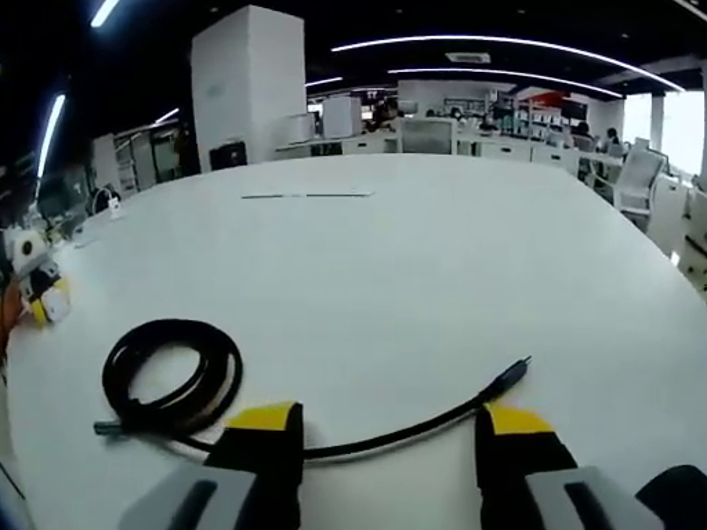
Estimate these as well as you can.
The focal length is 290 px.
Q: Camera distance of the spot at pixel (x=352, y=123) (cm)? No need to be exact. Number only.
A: 242
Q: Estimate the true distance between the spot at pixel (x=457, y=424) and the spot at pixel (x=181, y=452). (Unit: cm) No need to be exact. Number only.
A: 13
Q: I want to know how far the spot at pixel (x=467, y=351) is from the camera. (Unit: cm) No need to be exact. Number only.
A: 15
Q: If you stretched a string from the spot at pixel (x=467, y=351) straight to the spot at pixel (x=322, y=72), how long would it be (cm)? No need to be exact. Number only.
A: 656
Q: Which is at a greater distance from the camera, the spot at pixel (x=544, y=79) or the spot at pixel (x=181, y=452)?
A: spot at pixel (x=544, y=79)
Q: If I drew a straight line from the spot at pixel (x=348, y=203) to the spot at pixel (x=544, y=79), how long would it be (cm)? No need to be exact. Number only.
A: 660
